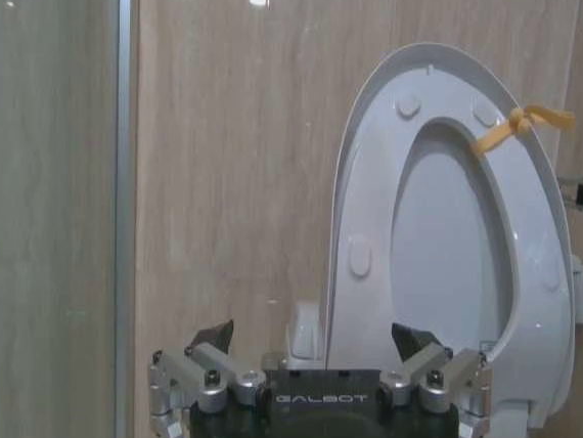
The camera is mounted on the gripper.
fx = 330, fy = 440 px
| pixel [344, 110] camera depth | 0.786 m |
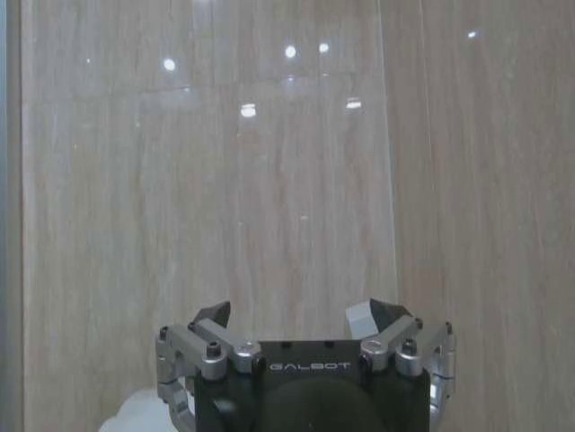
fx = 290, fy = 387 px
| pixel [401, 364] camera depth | 0.139 m |
